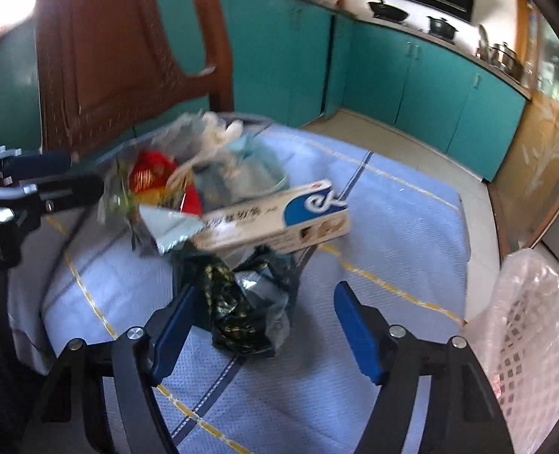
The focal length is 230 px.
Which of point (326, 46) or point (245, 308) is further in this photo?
point (326, 46)

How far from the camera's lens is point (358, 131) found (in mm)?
1349

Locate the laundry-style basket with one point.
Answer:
(527, 321)

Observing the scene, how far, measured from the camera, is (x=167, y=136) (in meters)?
0.19

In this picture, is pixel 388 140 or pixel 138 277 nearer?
pixel 138 277

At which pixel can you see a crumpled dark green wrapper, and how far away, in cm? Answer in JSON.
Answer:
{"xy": [248, 305], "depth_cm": 11.8}

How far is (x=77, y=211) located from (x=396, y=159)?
139.6 centimetres

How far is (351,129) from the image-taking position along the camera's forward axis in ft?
4.46

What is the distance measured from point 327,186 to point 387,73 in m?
1.55

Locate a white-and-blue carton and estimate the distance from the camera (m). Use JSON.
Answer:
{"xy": [282, 215], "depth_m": 0.183}

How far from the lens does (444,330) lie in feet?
0.46

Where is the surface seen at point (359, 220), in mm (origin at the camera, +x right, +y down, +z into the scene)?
(79, -7, 220)

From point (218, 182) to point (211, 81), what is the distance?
0.762 feet

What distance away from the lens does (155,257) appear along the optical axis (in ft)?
0.59

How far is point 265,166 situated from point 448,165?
161.8 centimetres

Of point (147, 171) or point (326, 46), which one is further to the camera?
point (326, 46)

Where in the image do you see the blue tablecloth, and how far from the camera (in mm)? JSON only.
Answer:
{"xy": [403, 222], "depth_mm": 219}

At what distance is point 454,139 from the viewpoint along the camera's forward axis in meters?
1.16

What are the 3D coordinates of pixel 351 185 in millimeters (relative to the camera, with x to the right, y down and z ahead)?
(83, -48, 257)

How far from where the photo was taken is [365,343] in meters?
0.07

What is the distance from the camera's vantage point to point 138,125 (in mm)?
231
